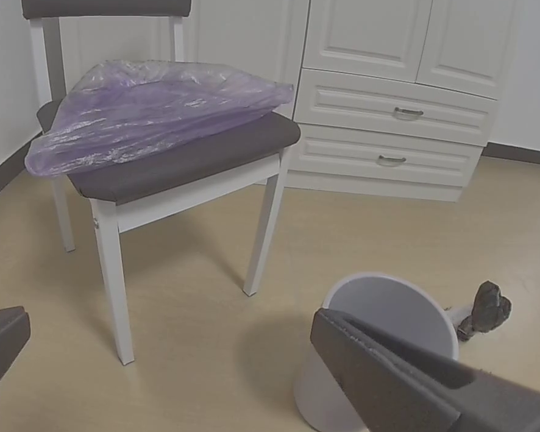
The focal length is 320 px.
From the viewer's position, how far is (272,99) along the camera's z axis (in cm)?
50.6

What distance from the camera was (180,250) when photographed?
85.4 centimetres

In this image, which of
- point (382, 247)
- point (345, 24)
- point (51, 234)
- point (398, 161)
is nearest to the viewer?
point (51, 234)

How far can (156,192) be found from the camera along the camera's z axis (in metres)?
0.36

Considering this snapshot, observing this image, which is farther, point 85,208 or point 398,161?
point 398,161

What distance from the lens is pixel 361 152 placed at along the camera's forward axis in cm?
114.4

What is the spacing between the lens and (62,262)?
70.8 centimetres

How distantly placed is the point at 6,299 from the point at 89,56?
78.0cm

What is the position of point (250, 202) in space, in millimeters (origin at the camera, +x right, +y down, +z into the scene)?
(-67, -45, 1104)

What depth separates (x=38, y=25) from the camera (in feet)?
1.34

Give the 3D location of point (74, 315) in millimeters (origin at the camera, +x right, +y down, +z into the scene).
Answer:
(-417, 242, 611)

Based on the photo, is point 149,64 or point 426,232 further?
point 426,232

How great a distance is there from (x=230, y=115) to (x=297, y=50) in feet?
1.95

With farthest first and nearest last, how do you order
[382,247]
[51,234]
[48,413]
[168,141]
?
[382,247] > [51,234] > [48,413] > [168,141]

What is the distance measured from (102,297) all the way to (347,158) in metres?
0.91

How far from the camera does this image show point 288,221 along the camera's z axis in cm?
105.6

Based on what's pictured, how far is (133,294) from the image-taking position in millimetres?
705

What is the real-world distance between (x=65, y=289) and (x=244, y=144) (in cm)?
57.1

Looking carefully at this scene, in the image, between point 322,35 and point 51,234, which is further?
point 322,35

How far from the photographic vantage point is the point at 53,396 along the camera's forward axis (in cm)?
46.8

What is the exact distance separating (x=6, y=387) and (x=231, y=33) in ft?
3.47

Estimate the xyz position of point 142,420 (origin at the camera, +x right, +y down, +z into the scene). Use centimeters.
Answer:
(-20.0, 37.9, 49.8)

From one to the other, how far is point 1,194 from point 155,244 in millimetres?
611
